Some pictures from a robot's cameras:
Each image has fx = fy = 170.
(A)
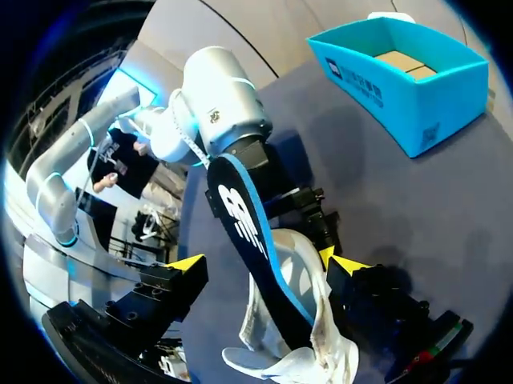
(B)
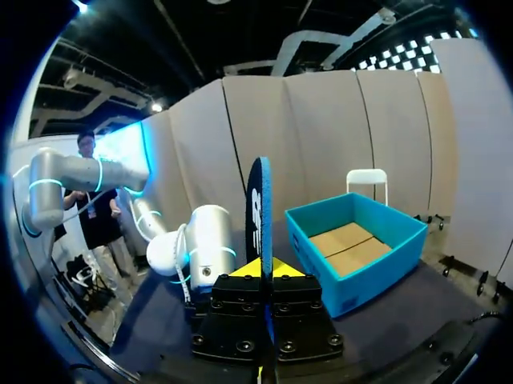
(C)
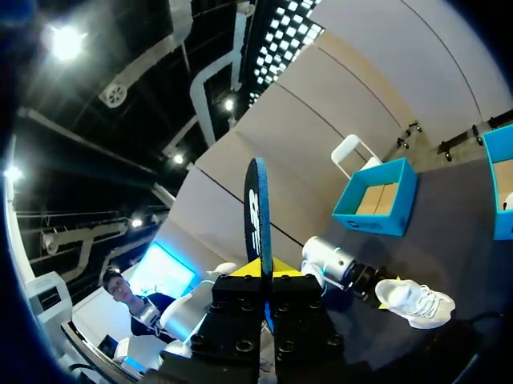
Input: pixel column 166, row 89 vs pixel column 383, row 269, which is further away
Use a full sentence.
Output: Of pixel column 166, row 89 and pixel column 383, row 269, the camera is farther from pixel column 166, row 89.
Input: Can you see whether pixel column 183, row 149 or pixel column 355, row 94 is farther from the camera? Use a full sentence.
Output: Of the two, pixel column 183, row 149 and pixel column 355, row 94, the farther is pixel column 183, row 149.
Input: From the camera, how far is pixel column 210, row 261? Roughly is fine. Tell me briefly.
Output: The depth of pixel column 210, row 261 is 191 centimeters.
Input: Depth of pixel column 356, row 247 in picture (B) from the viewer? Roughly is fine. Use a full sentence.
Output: From the look of it, pixel column 356, row 247 in picture (B) is 50 centimeters from the camera.
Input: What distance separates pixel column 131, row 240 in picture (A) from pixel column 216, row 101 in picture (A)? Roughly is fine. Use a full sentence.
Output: The real-world distance between pixel column 131, row 240 in picture (A) and pixel column 216, row 101 in picture (A) is approximately 283 centimeters.
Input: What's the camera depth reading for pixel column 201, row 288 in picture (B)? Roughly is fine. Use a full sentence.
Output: The estimated depth of pixel column 201, row 288 in picture (B) from the camera is 26 centimeters.
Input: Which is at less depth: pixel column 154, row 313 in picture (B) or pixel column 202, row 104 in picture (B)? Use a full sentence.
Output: Comparing how far pixel column 154, row 313 in picture (B) and pixel column 202, row 104 in picture (B) are from the camera, the nearer is pixel column 154, row 313 in picture (B).
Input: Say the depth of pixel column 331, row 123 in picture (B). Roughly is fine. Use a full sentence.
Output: Measured from the camera, pixel column 331, row 123 in picture (B) is 157 centimeters away.
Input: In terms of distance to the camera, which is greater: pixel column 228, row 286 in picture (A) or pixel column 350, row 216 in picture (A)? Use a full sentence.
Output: Of the two, pixel column 228, row 286 in picture (A) and pixel column 350, row 216 in picture (A), the farther is pixel column 228, row 286 in picture (A).
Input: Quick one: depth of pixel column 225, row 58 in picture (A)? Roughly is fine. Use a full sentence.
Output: Pixel column 225, row 58 in picture (A) lies at roughly 18 centimeters from the camera.
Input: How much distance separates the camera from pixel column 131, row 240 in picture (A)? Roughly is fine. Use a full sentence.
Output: The estimated depth of pixel column 131, row 240 in picture (A) from the camera is 193 centimeters.
